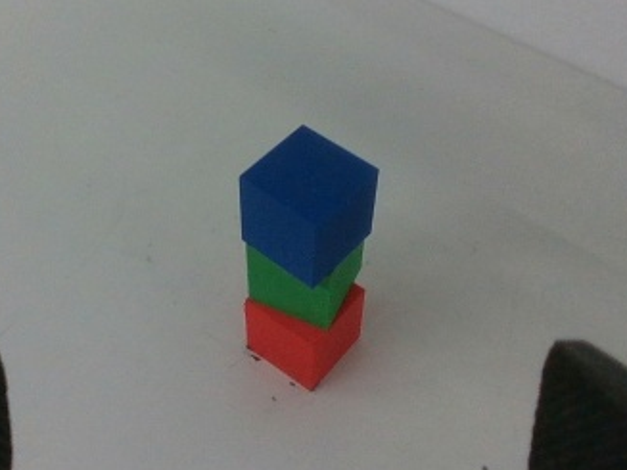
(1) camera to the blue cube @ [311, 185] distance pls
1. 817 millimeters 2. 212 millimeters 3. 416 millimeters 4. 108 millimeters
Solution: 3
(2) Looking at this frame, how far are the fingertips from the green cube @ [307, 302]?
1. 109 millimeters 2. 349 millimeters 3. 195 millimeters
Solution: 2
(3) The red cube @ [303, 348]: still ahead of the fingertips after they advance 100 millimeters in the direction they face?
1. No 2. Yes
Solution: 2
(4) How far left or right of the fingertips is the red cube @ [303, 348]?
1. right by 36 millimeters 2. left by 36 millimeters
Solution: 1
